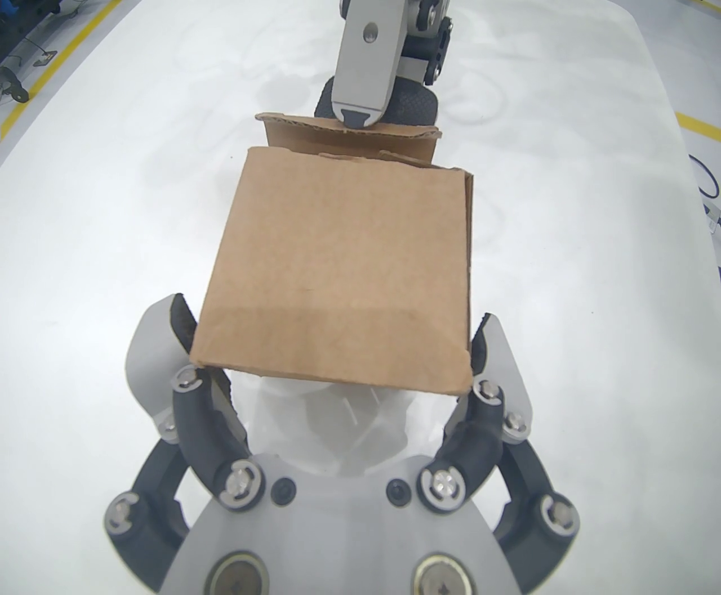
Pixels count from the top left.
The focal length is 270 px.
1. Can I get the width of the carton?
Approx. 8.1 cm
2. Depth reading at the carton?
Approx. 8.4 cm
